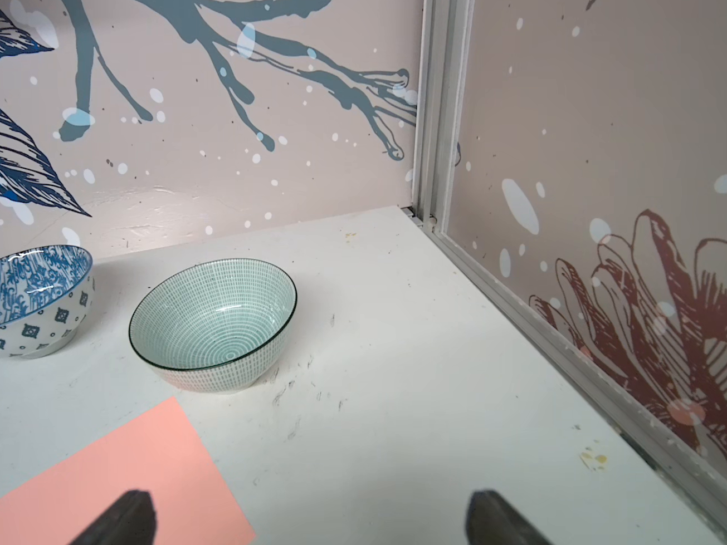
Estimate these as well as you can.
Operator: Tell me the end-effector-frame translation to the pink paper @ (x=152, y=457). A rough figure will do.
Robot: Left by 10 centimetres / down by 11 centimetres / forward by 11 centimetres.
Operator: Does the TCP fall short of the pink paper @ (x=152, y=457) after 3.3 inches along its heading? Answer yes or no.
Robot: Yes.
